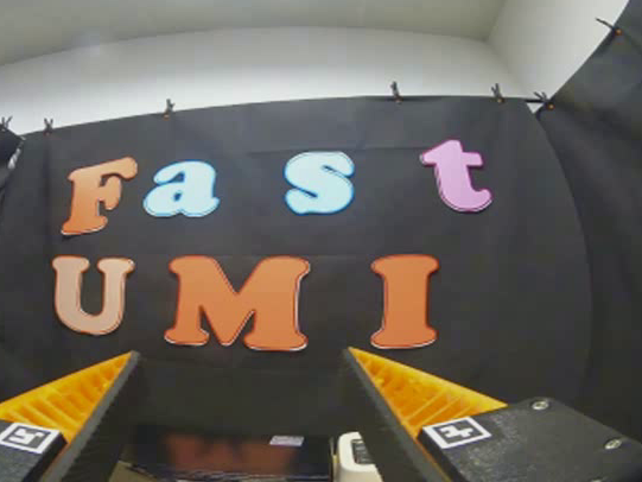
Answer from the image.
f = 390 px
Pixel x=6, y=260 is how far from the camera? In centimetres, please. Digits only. 102
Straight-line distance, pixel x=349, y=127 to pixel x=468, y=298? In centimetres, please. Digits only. 68
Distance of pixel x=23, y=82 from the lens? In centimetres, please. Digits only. 181
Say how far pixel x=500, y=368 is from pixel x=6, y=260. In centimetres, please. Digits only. 162
